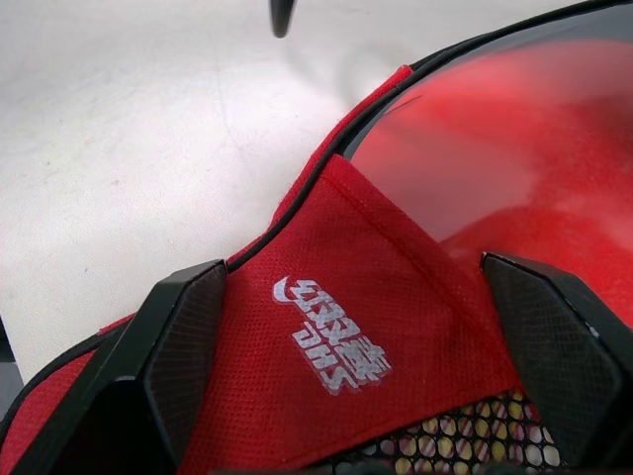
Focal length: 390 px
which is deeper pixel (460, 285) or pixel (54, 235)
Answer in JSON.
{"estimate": "pixel (54, 235)"}
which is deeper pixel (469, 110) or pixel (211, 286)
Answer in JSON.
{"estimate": "pixel (469, 110)"}
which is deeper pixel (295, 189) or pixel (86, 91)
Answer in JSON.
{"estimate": "pixel (86, 91)"}
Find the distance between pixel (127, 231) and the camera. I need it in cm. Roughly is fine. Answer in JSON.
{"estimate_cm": 14}
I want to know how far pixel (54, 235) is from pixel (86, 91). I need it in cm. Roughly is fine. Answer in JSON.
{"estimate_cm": 7}
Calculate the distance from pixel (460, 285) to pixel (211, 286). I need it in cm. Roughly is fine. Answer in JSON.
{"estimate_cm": 6}
